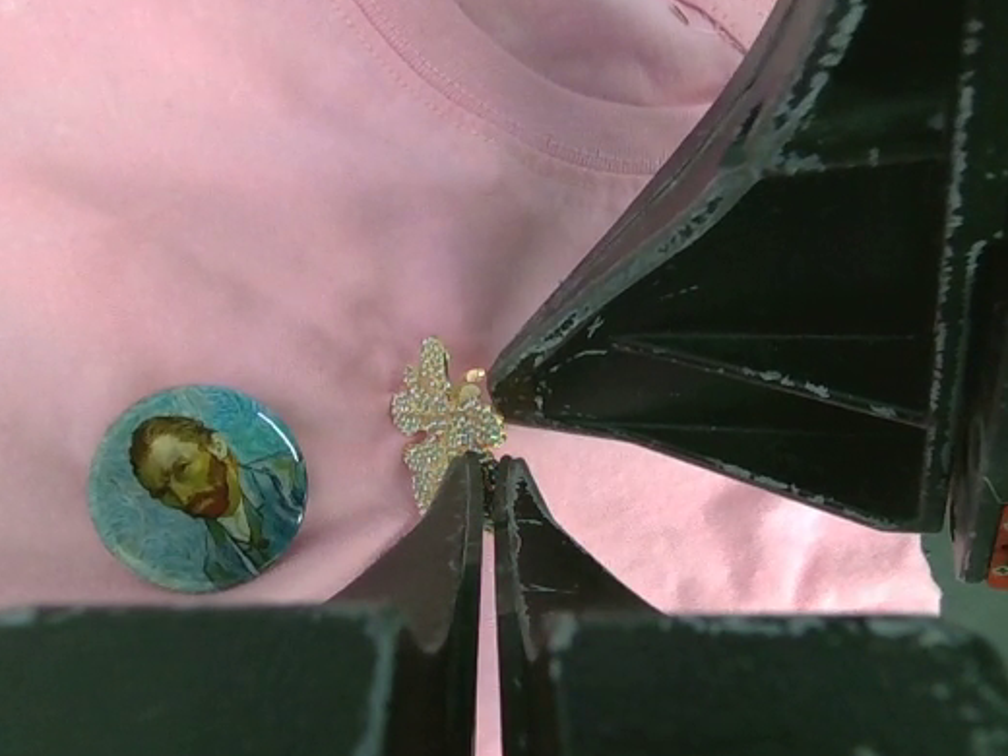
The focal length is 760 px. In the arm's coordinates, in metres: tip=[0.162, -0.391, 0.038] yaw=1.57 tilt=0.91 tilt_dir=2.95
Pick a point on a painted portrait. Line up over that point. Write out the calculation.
Painted portrait: at (200, 487)
Where the gripper would land: (467, 466)
Gap right in the image: about -0.056 m
Gap up in the image: about -0.002 m
Image right, in the arm's axes = (cos(yaw), sin(yaw)) = (cos(1.57), sin(1.57)) = (0.001, 1.000)
Image up, in the arm's axes = (-sin(yaw), cos(yaw)) = (-1.000, 0.001)
Move = gap right * image right + gap up * image up = -0.056 * (0.001, 1.000) + (-0.002) * (-1.000, 0.001) = (0.002, -0.056) m
Target = tip + move = (0.162, -0.391) + (0.002, -0.056) = (0.164, -0.447) m
Length of the move = sqrt(0.002^2 + (-0.056)^2) = 0.056 m
Lined up before the move (within 0.02 m)? 0.056 >= 0.02, so no
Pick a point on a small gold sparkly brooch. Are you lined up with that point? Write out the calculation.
Small gold sparkly brooch: at (446, 423)
Where the gripper would land: (467, 466)
Gap right in the image: about -0.005 m
Gap up in the image: about 0.010 m
Image right, in the arm's axes = (cos(yaw), sin(yaw)) = (cos(1.57), sin(1.57)) = (0.001, 1.000)
Image up, in the arm's axes = (-sin(yaw), cos(yaw)) = (-1.000, 0.001)
Move = gap right * image right + gap up * image up = -0.005 * (0.001, 1.000) + 0.010 * (-1.000, 0.001) = (-0.010, -0.005) m
Target = tip + move = (0.162, -0.391) + (-0.010, -0.005) = (0.152, -0.396) m
Length of the move = sqrt((-0.010)^2 + (-0.005)^2) = 0.011 m
Lined up (within 0.02 m)? 0.011 < 0.02, so yes
